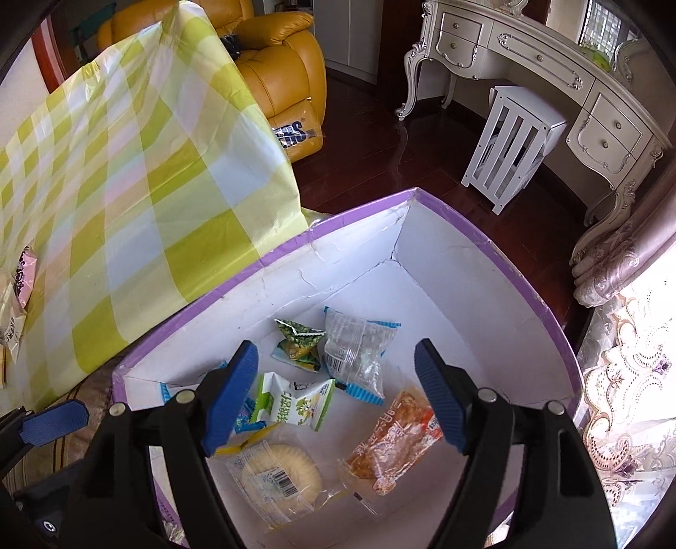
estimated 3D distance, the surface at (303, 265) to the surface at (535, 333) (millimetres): 214
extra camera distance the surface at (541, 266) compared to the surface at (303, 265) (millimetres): 639
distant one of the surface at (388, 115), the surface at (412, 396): surface at (388, 115)
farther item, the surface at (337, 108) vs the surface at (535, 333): surface at (337, 108)
